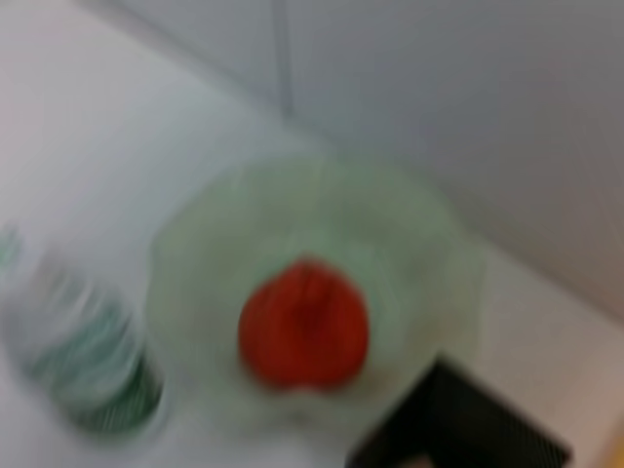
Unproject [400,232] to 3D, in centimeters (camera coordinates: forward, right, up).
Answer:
(43.8, 6.1, 0.2)

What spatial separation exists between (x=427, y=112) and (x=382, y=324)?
0.159 meters

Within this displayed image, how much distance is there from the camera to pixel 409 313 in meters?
0.408

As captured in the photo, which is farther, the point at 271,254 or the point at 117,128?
the point at 117,128

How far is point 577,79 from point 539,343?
0.575 feet

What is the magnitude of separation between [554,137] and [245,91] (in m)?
0.308

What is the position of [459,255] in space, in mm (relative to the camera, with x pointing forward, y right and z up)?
(422, 101, -15)

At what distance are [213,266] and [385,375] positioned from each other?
140mm

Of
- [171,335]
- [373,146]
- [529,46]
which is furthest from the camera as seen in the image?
[373,146]

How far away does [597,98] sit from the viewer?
0.332 meters

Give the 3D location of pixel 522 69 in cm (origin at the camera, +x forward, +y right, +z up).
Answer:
(35.5, 12.1, 9.9)

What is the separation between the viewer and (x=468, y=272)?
42.0 cm

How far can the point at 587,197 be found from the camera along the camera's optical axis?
38.0 centimetres

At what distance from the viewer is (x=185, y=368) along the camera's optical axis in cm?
38.8

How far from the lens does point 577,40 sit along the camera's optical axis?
12.55 inches

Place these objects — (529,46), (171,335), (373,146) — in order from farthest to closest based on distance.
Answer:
1. (373,146)
2. (171,335)
3. (529,46)

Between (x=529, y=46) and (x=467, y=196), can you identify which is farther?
(x=467, y=196)

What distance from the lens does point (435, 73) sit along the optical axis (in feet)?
1.331

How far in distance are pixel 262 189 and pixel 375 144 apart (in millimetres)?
120

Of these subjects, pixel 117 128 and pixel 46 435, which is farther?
pixel 117 128

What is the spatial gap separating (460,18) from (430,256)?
161 millimetres

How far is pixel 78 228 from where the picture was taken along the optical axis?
1.516ft

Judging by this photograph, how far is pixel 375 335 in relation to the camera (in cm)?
39.9
